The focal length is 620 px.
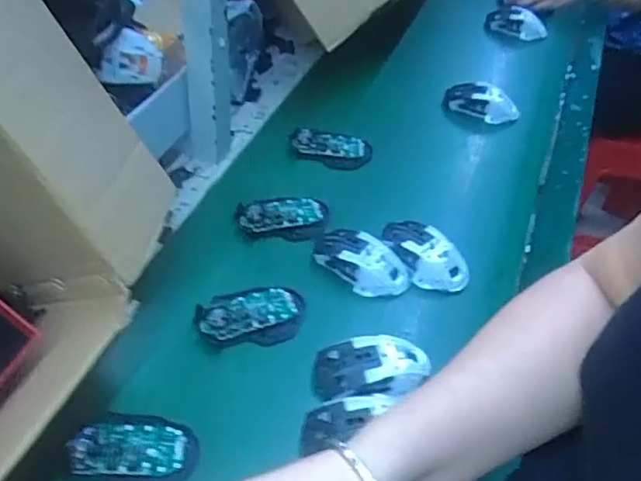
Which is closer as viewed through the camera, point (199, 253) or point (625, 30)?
point (199, 253)

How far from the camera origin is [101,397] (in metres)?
0.57

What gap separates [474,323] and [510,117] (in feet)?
1.34

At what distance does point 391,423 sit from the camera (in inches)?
12.62

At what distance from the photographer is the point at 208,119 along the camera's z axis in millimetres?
789

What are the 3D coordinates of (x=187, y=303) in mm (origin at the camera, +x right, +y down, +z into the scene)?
(-144, 69, 669)

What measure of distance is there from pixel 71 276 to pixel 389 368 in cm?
30.6

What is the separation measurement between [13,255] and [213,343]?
0.21 metres

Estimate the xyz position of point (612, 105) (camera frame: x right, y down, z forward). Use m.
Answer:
(0.633, -0.292, 1.335)

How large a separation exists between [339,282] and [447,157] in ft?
0.99

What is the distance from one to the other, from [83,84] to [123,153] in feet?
0.26

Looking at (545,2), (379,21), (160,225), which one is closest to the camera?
(160,225)

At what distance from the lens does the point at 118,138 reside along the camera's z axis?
63.3cm

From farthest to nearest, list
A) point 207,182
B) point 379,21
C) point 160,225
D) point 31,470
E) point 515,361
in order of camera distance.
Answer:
point 379,21
point 207,182
point 160,225
point 31,470
point 515,361

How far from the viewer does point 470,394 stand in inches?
13.02

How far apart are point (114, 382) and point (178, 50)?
39.9cm

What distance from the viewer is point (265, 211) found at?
0.77 meters

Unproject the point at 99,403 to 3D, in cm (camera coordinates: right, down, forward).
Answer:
(-20.4, 15.0, 56.8)

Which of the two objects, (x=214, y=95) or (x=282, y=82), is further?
(x=282, y=82)

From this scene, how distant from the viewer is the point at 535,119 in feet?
3.22

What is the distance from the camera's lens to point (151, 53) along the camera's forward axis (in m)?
0.72

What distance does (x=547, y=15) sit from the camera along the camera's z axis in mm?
1182

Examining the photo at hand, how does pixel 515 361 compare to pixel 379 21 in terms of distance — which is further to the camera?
pixel 379 21
